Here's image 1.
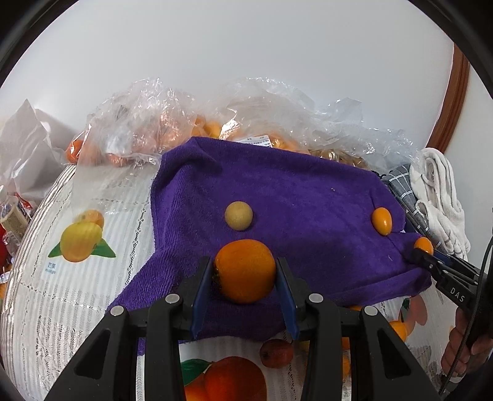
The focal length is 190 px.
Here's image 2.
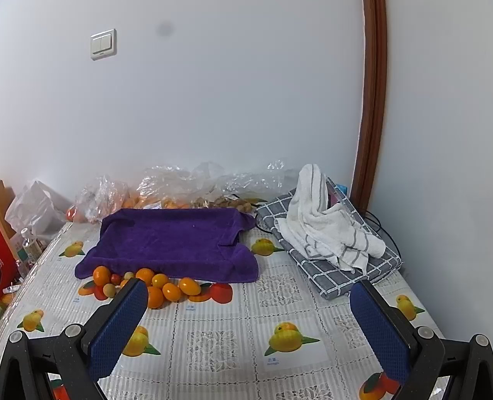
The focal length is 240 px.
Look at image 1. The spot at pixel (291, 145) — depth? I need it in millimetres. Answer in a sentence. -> Relative to the camera, the spot at pixel (291, 145) sits at a depth of 283 mm.
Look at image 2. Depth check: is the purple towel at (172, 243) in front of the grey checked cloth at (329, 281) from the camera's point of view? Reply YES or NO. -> NO
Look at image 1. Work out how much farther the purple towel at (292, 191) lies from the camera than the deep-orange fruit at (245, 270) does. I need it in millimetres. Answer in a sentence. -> The extra depth of the purple towel at (292, 191) over the deep-orange fruit at (245, 270) is 145 mm.
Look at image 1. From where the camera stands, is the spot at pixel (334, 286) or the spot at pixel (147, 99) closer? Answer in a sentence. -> Of the spot at pixel (334, 286) and the spot at pixel (147, 99), nearest the camera position is the spot at pixel (334, 286).
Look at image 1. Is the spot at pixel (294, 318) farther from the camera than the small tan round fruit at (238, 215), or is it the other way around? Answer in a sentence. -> Of the spot at pixel (294, 318) and the small tan round fruit at (238, 215), the one sitting further away is the small tan round fruit at (238, 215).
